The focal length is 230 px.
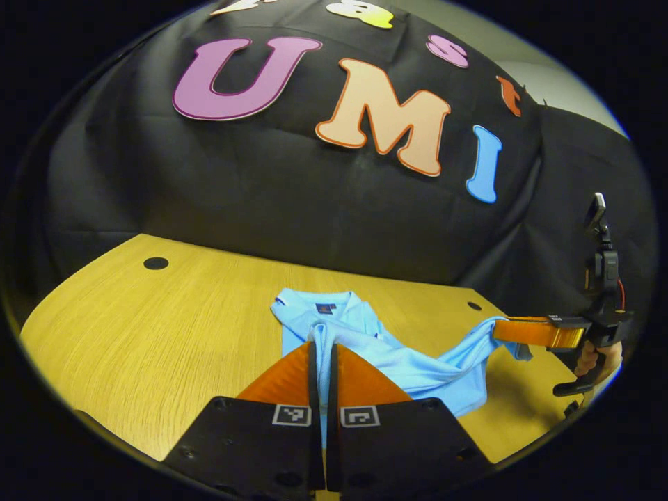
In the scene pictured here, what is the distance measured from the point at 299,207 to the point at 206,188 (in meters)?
0.22

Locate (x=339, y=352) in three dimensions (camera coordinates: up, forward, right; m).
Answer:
(-0.073, 0.128, 0.004)

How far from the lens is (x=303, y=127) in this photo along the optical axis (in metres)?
0.41

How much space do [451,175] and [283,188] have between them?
433mm

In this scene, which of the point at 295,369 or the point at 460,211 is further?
the point at 460,211

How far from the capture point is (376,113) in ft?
1.37

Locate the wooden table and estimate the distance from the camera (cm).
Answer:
(161,334), 19.8 cm

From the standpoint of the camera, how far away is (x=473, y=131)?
47.1 cm

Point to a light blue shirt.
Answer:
(397, 355)

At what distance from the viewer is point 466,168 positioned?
0.51 m

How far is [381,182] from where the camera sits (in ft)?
1.59

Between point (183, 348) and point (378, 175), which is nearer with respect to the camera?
point (183, 348)

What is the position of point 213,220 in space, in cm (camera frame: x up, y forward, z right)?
(7.7, 44.2, -26.7)

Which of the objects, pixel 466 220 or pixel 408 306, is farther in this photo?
pixel 466 220

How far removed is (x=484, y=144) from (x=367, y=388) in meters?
0.75

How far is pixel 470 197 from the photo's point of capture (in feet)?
1.79

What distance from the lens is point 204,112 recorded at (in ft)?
1.11

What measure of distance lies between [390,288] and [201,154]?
0.56 m

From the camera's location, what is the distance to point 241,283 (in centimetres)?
37.5
